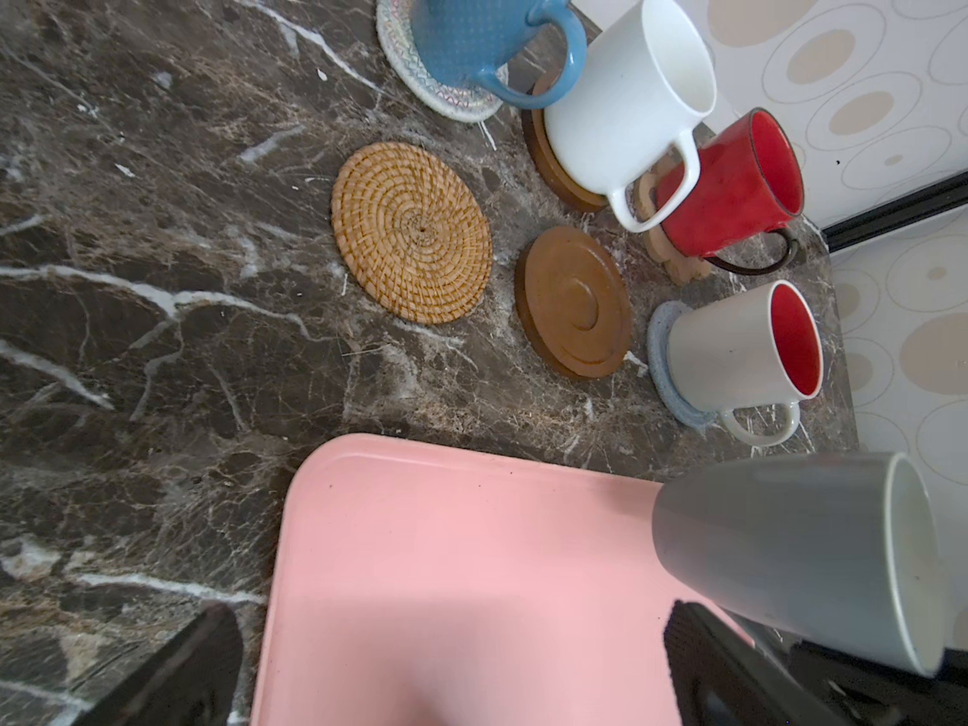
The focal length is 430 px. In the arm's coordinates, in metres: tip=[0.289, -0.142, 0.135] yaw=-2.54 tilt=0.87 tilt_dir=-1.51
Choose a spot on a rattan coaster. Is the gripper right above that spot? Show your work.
Rattan coaster: pixel (409, 223)
Spot straight below the gripper: (304, 567)
Error right in the image ≈ 0.045 m
Error up in the image ≈ 0.179 m
Image right, in the arm's axes = (cos(yaw), sin(yaw)) = (cos(-2.54), sin(-2.54)) = (-0.824, -0.566)
Image up, in the arm's axes = (-sin(yaw), cos(yaw)) = (0.566, -0.824)
Move = error right · image right + error up · image up = 0.045 · (-0.824, -0.566) + 0.179 · (0.566, -0.824) = (0.064, -0.173) m
Target = tip + move = (0.289, -0.142) + (0.064, -0.173) = (0.353, -0.315) m
Length of the move = √(0.064² + (-0.173)²) = 0.184 m
Lined up (within 0.02 m)? 0.184 ≥ 0.02, so no
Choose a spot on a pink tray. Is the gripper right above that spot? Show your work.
Pink tray: pixel (473, 595)
Spot straight below the gripper: (304, 567)
Error right in the image ≈ 0.093 m
Error up in the image ≈ -0.020 m
Image right, in the arm's axes = (cos(yaw), sin(yaw)) = (cos(-2.54), sin(-2.54)) = (-0.824, -0.566)
Image up, in the arm's axes = (-sin(yaw), cos(yaw)) = (0.566, -0.824)
Move = error right · image right + error up · image up = 0.093 · (-0.824, -0.566) + (-0.020) · (0.566, -0.824) = (-0.088, -0.036) m
Target = tip + move = (0.289, -0.142) + (-0.088, -0.036) = (0.201, -0.178) m
Length of the move = √((-0.088)² + (-0.036)²) = 0.095 m
Lined up (within 0.02 m)? 0.095 ≥ 0.02, so no
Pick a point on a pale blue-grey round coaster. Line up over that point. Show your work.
Pale blue-grey round coaster: pixel (687, 413)
Spot straight below the gripper: (304, 567)
Error right in the image ≈ 0.316 m
Error up in the image ≈ 0.097 m
Image right, in the arm's axes = (cos(yaw), sin(yaw)) = (cos(-2.54), sin(-2.54)) = (-0.824, -0.566)
Image up, in the arm's axes = (-sin(yaw), cos(yaw)) = (0.566, -0.824)
Move = error right · image right + error up · image up = 0.316 · (-0.824, -0.566) + 0.097 · (0.566, -0.824) = (-0.205, -0.259) m
Target = tip + move = (0.289, -0.142) + (-0.205, -0.259) = (0.084, -0.401) m
Length of the move = √((-0.205)² + (-0.259)²) = 0.330 m
Lined up before moving (within 0.02 m)? 0.330 ≥ 0.02, so no
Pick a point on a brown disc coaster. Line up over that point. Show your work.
Brown disc coaster: pixel (572, 298)
Spot straight below the gripper: (304, 567)
Error right in the image ≈ 0.178 m
Error up in the image ≈ 0.164 m
Image right, in the arm's axes = (cos(yaw), sin(yaw)) = (cos(-2.54), sin(-2.54)) = (-0.824, -0.566)
Image up, in the arm's axes = (-sin(yaw), cos(yaw)) = (0.566, -0.824)
Move = error right · image right + error up · image up = 0.178 · (-0.824, -0.566) + 0.164 · (0.566, -0.824) = (-0.054, -0.236) m
Target = tip + move = (0.289, -0.142) + (-0.054, -0.236) = (0.235, -0.378) m
Length of the move = √((-0.054)² + (-0.236)²) = 0.242 m
Lined up before moving (within 0.02 m)? 0.242 ≥ 0.02, so no
